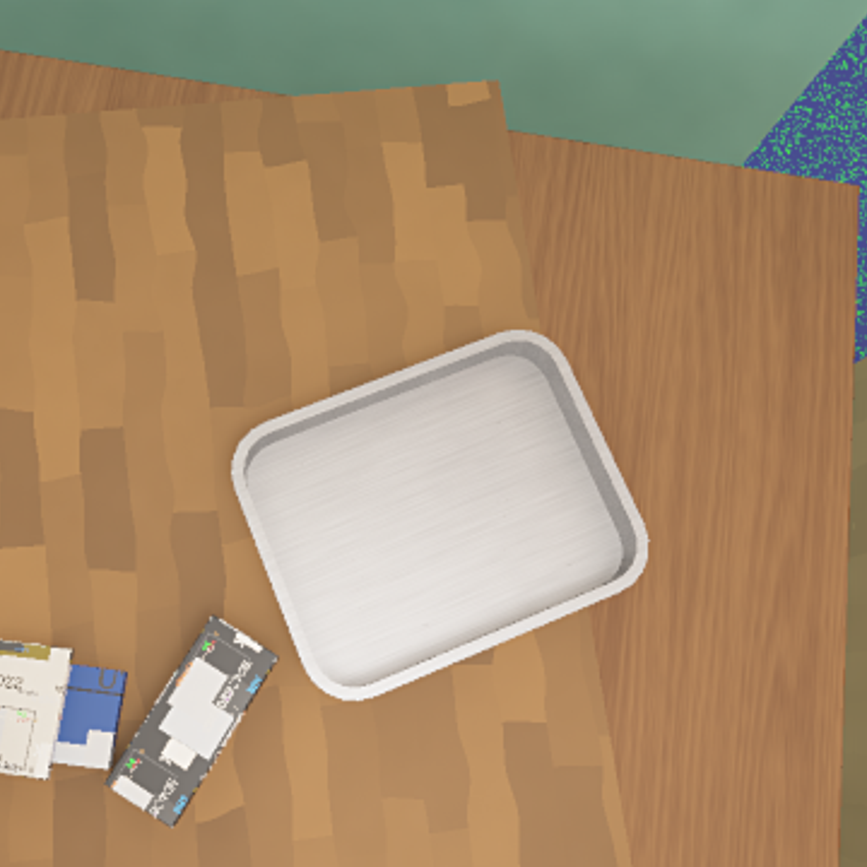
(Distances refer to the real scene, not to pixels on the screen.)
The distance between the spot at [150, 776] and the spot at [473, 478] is 0.231 m.
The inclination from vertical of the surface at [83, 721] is 90 deg.
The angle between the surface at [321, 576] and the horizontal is 0 deg.
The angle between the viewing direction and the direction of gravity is 15 deg.
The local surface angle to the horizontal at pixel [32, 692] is 12 deg.
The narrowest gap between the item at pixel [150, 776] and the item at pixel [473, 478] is 0.010 m.
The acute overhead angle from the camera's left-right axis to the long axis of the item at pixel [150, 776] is 60 deg.
